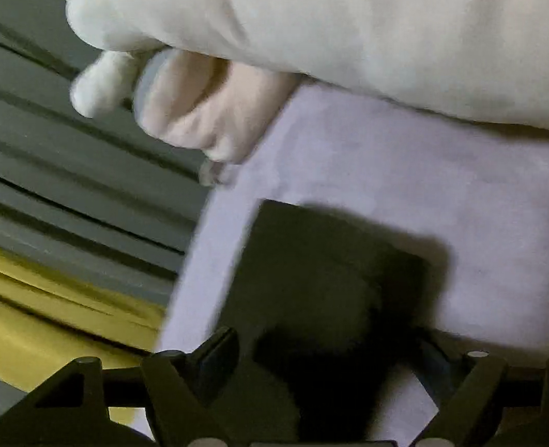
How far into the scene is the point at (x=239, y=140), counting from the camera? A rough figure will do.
It's roughly 333 mm from the lens.
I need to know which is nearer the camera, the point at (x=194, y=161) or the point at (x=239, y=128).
The point at (x=239, y=128) is in front.
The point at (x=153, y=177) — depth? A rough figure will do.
It's about 1094 mm away.
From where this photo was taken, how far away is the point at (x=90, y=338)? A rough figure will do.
That's 975 mm.
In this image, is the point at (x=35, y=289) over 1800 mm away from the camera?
no
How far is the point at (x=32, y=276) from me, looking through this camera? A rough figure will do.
The camera is 932 mm from the point at (x=32, y=276).
